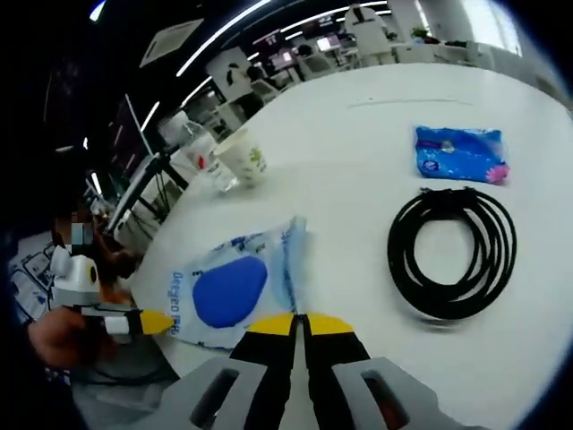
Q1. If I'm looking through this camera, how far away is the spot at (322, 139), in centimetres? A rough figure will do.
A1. 31 centimetres or so.

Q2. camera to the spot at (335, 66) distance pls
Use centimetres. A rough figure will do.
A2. Its depth is about 184 centimetres.

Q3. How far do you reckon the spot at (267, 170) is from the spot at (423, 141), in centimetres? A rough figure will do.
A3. Estimated: 25 centimetres.

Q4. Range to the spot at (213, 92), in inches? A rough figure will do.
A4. Its depth is about 134 inches.

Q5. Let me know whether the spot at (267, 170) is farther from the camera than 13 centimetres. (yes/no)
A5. Yes

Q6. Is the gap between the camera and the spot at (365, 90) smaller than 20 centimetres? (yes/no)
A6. No

